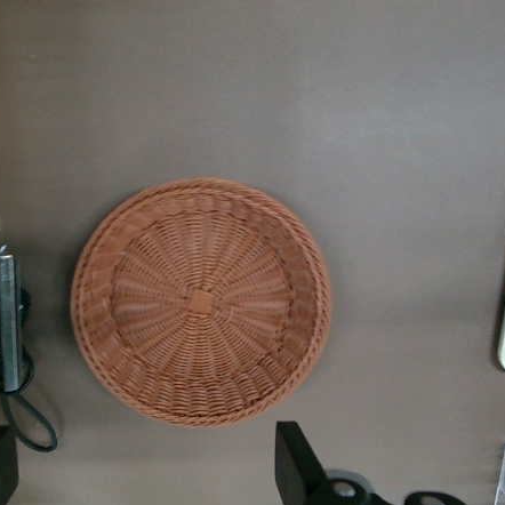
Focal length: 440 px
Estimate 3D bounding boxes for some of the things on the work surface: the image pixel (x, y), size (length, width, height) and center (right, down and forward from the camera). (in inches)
1. round wicker basket: [207, 302]; [11.2, 11.0, 2.2]; [-2.3, 2.4, 20.5] in

